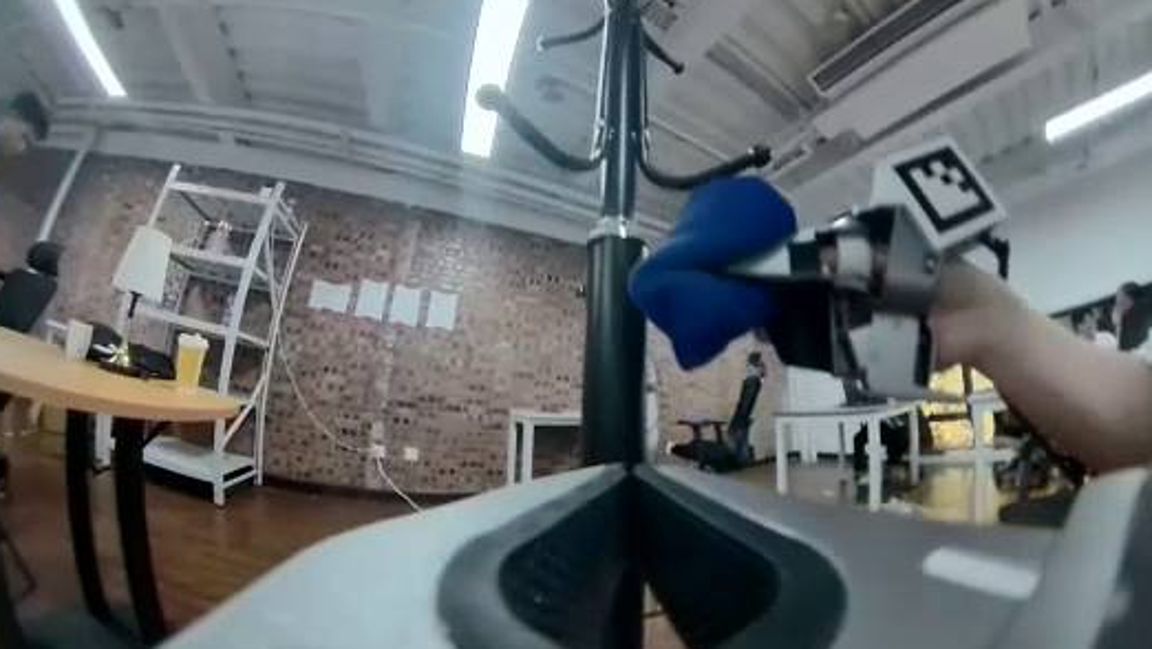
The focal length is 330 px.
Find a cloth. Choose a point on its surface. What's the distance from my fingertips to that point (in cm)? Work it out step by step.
Where the fingertips would meet: pixel (637, 456), depth ≈ 11.0 cm
Cloth: pixel (709, 272), depth ≈ 18.8 cm
Ahead = object depth − fingertip depth = 18.8 − 11.0 = 7.8 cm
Right of the fingertips ≈ 4.7 cm
Down from the fingertips ≈ -7.2 cm
Distance = √(ahead² + right² + down²) = √(7.8² + 4.7² + (-7.2)²) = 11.6 cm
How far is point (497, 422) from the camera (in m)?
2.233
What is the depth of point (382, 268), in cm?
209.6
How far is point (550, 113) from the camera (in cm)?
217.7
